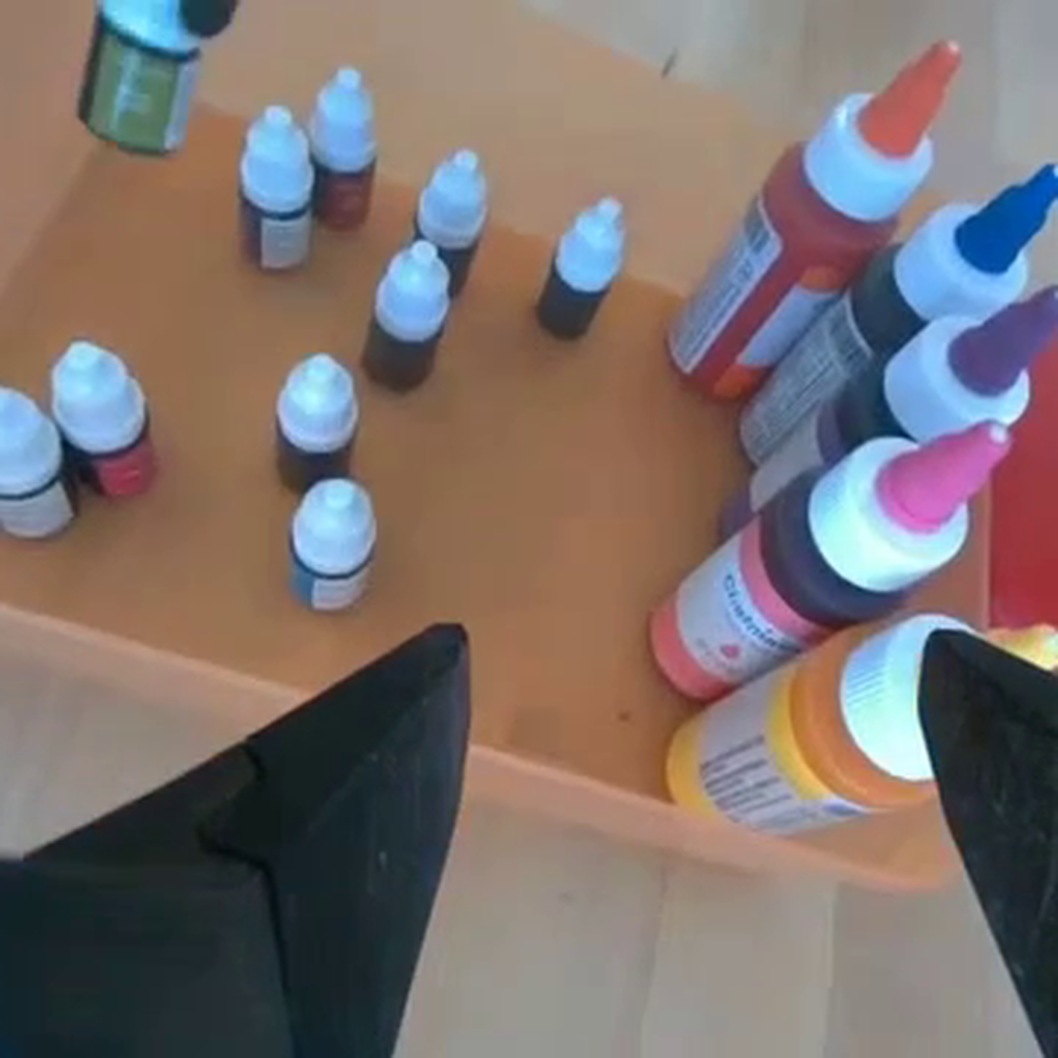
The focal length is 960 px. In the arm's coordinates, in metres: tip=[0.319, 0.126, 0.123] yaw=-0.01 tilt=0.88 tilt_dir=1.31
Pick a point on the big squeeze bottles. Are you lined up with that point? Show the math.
Big squeeze bottles: at (865, 530)
Where the gripper would land if lowered vertically: (487, 860)
Offset right in the picture ≈ 0.052 m
Offset up in the picture ≈ 0.049 m
Picture right, in the arm's axes = (cos(yaw), sin(yaw)) = (cos(-0.01), sin(-0.01)) = (1.000, -0.010)
Picture up, in the arm's axes = (-sin(yaw), cos(yaw)) = (0.010, 1.000)
Move = offset right × picture right + offset up × picture up = 0.052 × (1.000, -0.010) + 0.049 × (0.010, 1.000) = (0.052, 0.048) m
New position = tip + move = (0.319, 0.126) + (0.052, 0.048) = (0.371, 0.174) m
Length of the move = √(0.052² + 0.048²) = 0.071 m
Lined up (within 0.02 m)? 0.071 ≥ 0.02, so no
